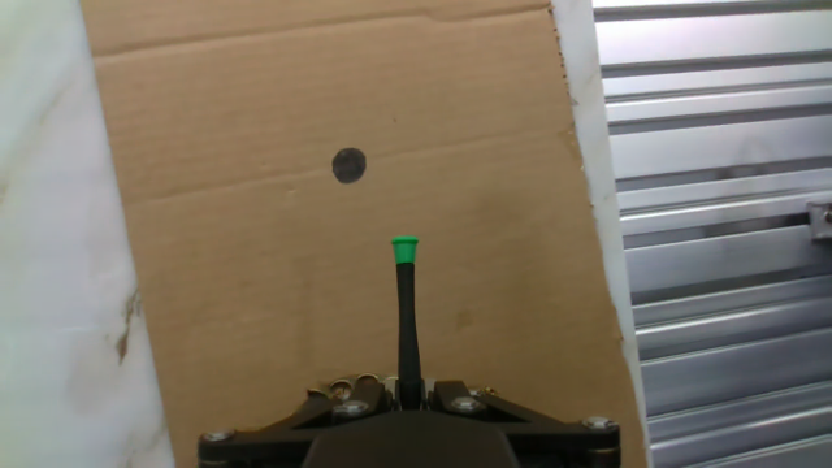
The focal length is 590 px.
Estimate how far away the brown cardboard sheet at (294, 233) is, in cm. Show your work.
Real span: about 29.5 cm
Opposite edges: (129, 233), (596, 233)
Apparent span = 596 - 129 = 467 px
Distance from the camera = focal length * real span / apparent span = 590 * 29.5 / 467 = 37.3 cm
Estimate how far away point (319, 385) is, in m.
0.361
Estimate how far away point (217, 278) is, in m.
0.353
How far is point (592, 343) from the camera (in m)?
0.397
